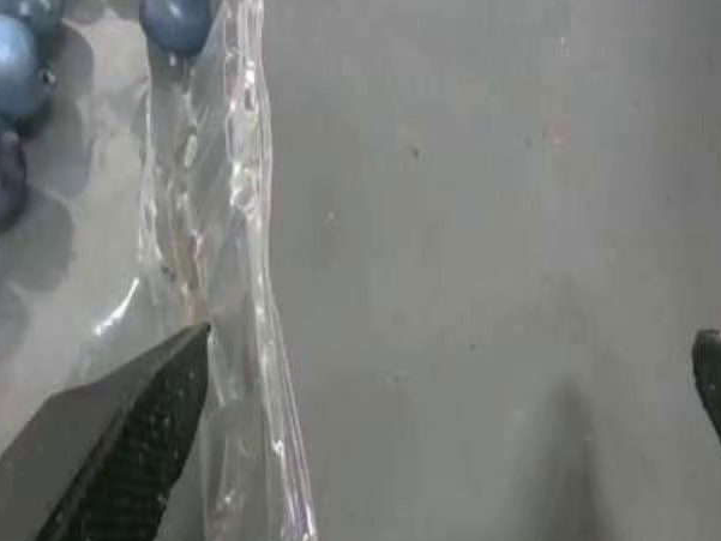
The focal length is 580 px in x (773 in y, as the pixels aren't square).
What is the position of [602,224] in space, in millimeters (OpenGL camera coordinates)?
(77, 11, -179)

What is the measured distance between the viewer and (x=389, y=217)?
0.168 metres

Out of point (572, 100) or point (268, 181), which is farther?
point (572, 100)

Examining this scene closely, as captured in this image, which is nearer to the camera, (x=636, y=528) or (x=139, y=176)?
(x=636, y=528)

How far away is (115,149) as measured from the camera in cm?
16.9

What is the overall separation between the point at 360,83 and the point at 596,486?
119 mm

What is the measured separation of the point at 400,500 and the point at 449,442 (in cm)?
1.7

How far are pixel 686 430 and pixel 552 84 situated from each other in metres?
0.107

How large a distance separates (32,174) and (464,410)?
0.123 metres

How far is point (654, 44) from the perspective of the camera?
235 millimetres

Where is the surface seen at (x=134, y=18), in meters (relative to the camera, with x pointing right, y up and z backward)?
(-0.071, 0.059, -0.192)

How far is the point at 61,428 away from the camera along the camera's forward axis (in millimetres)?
86

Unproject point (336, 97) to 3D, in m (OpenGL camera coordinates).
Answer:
(-0.007, 0.041, -0.191)

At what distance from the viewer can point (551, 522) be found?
129mm

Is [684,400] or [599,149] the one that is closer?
[684,400]

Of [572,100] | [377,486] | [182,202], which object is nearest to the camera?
[377,486]

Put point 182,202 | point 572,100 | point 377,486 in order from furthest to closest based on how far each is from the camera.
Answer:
1. point 572,100
2. point 182,202
3. point 377,486

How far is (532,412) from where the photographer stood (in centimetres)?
14.3

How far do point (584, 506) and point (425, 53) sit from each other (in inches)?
5.10

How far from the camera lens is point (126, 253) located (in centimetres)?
15.5

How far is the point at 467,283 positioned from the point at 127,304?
0.089 meters

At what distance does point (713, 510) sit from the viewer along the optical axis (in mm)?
135

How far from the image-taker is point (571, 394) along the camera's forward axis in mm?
147
